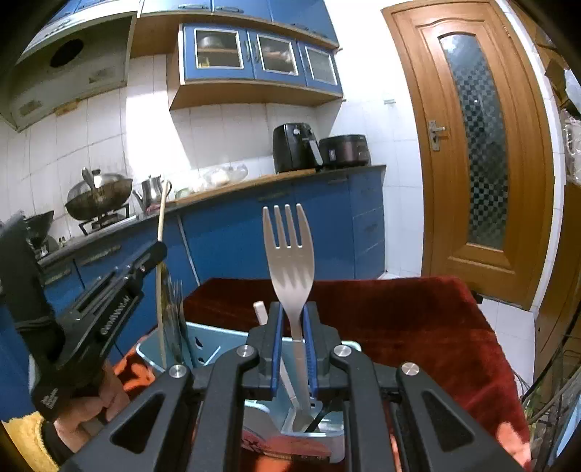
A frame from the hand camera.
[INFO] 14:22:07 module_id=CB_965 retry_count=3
How far away does point (468, 335) sit from the point where this was shot? Reply in plain English.
=> 20.7 cm, roughly.
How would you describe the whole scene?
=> This is a kitchen with blue cabinets, white tiled walls and a wooden door with a glass panel. In front, a light-blue holder with utensils stands on a table with a dark red covering, and black gripper parts reach in from the bottom. A hand is visible at the lower left, and a pan sits on the stove behind it.
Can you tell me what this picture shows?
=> A black gripper reaches toward a fork standing in a light-blue utensil holder on a table in a kitchen with blue cabinets.
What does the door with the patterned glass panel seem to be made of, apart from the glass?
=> Brown wood
How far apart, point to point, are the red flowered cloth near (399, 319) and the spot near (288, 261)? Reply in plain English.
=> Looks like 25.0 cm.
Estimate the distance between the camera and the spot near (288, 261). Reply in plain English.
=> Maybe 12.3 cm.
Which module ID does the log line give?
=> CB_965
